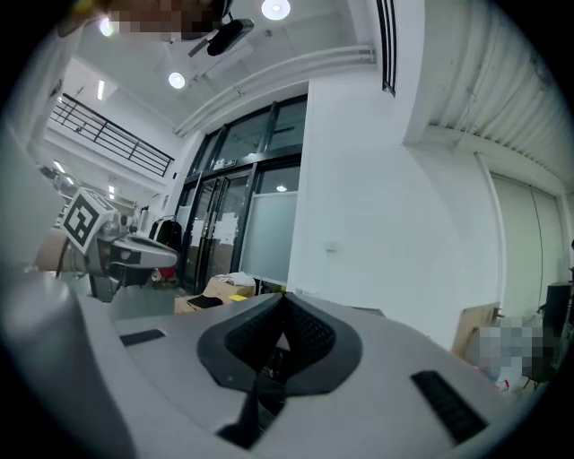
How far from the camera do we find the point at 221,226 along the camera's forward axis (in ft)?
7.268

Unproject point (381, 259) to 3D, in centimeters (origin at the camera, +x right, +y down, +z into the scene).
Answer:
(77.5, 27.0, 97.9)

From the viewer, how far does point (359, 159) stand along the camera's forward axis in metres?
1.234

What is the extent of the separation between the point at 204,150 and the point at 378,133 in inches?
181.50

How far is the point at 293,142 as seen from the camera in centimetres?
216.1

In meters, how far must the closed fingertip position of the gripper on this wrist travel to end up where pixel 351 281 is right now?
1.151

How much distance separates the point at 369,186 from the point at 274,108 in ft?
9.885

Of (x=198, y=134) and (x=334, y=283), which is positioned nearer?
(x=334, y=283)

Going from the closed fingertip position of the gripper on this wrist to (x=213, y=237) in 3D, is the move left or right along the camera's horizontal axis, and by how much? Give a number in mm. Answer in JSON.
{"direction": "left", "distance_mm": 1325}

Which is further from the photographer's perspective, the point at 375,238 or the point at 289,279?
the point at 289,279

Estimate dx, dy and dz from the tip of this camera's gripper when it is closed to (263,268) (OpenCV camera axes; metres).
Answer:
(-0.327, 0.503, 1.645)

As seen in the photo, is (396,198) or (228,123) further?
(228,123)

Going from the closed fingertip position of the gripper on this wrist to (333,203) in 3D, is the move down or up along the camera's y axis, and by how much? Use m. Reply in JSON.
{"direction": "up", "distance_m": 0.274}

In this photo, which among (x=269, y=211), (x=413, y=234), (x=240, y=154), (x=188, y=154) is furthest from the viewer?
(x=188, y=154)

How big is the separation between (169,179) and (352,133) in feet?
16.316

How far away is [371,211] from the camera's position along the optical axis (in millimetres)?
1094

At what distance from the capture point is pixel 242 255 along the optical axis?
192.4 cm

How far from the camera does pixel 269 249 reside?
177.9 centimetres

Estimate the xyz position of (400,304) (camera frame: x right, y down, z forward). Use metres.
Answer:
(0.916, 0.632, 0.826)

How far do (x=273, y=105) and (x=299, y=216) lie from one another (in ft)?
10.236

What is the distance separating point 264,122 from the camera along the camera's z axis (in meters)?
2.701

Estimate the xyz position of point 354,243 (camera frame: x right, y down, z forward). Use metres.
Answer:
(0.576, 0.142, 1.098)

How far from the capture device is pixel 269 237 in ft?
5.981

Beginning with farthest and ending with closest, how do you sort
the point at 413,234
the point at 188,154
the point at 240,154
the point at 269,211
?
the point at 188,154
the point at 240,154
the point at 269,211
the point at 413,234

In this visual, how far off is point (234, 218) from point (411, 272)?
2.336 meters

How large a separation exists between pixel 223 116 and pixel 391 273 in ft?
16.027

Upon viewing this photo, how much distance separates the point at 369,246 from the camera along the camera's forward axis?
1043 mm
